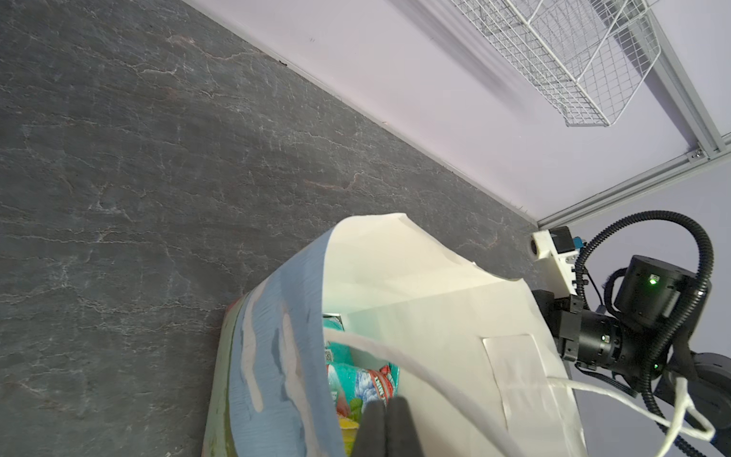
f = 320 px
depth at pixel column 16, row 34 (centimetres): 33.8
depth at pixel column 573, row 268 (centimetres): 36.1
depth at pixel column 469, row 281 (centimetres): 22.6
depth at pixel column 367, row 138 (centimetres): 59.7
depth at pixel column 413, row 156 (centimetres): 66.0
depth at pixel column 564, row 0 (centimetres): 46.4
